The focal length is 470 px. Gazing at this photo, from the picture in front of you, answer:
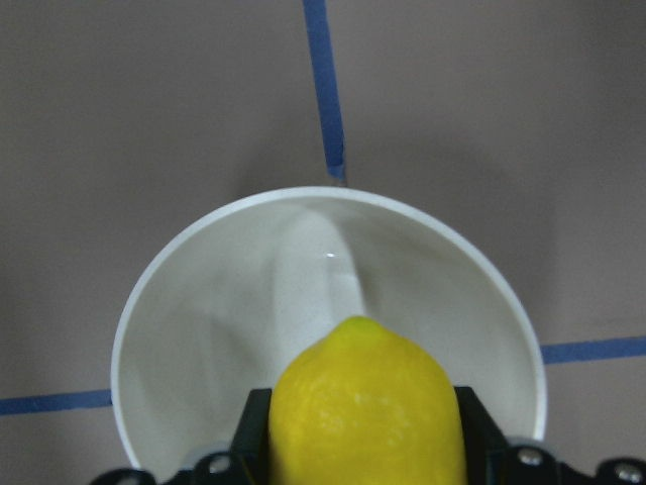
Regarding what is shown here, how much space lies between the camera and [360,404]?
123 mm

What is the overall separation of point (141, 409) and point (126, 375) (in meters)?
0.016

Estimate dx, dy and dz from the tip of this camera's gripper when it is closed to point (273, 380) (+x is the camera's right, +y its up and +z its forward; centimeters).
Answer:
(-3.7, -1.0, 7.2)

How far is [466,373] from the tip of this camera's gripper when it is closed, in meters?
0.084

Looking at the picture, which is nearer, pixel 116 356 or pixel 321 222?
pixel 116 356

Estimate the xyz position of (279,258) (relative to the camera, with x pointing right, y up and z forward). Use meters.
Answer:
(-0.022, -0.007, 0.220)

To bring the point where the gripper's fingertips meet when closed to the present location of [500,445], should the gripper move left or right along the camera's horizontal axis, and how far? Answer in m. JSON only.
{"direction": "right", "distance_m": 0.032}

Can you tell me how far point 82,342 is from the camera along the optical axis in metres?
0.253

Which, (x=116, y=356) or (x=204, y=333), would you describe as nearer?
(x=116, y=356)

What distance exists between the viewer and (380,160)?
0.715 feet

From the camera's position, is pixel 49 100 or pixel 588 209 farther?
pixel 49 100

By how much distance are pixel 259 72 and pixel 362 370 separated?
0.150 m

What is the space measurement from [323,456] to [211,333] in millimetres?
110

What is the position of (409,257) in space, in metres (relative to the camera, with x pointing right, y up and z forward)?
(0.040, -0.007, 0.224)

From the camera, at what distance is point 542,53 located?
0.663ft

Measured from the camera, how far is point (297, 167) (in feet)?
0.732

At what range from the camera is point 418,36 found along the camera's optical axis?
0.680ft

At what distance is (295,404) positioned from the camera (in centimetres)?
12.9

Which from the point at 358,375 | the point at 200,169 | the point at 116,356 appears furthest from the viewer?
the point at 200,169

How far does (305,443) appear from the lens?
0.122 m

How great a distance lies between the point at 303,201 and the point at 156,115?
9.4 cm

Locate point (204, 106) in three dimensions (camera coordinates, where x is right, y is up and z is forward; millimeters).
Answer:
(-57, 65, 224)

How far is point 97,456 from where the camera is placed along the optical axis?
265 mm

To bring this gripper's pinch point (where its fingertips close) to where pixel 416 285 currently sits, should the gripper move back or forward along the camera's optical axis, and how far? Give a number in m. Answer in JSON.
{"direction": "forward", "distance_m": 0.066}

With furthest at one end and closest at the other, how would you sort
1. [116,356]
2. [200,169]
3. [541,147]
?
[200,169] > [541,147] > [116,356]

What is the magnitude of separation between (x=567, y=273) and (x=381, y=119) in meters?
0.112

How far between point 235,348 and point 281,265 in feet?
0.149
